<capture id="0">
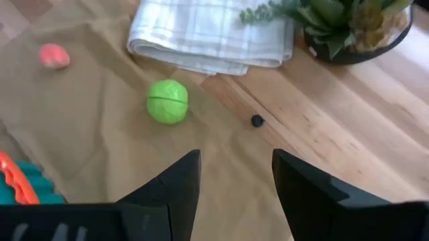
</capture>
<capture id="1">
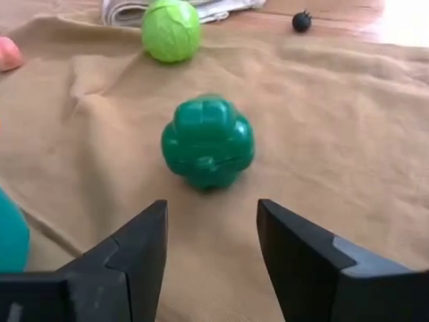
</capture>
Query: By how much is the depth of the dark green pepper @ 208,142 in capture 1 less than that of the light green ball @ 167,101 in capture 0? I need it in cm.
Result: 10.7 centimeters
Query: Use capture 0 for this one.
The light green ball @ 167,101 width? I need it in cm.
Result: 4.6 centimeters
